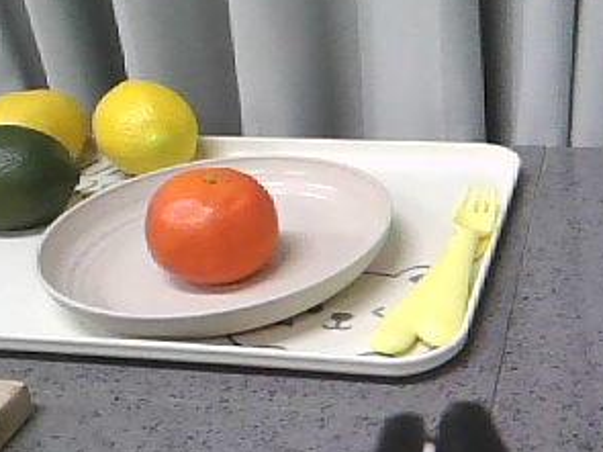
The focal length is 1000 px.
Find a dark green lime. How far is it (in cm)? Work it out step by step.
Location: (1, 176)
Endpoints: (3, 125), (3, 230)
Size in pixels = 230 - 125 = 105 px
True size ≈ 6.4 cm
Depth = focal length × true size / size in pixels = 1000 × 6.4 / 105 = 61.0 cm
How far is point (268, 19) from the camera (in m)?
0.722
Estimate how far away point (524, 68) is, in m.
0.703
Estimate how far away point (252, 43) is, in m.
0.733
